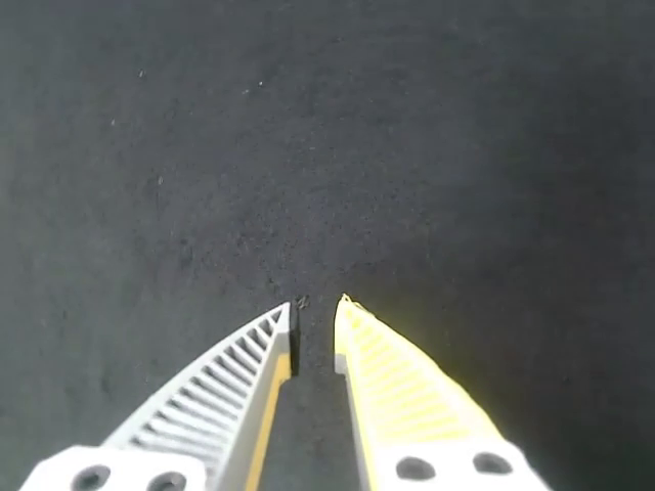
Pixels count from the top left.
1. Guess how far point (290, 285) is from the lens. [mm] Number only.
168
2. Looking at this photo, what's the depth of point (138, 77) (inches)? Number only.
8
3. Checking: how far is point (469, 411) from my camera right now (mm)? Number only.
88
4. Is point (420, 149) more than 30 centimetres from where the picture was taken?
No
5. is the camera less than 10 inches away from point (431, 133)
Yes
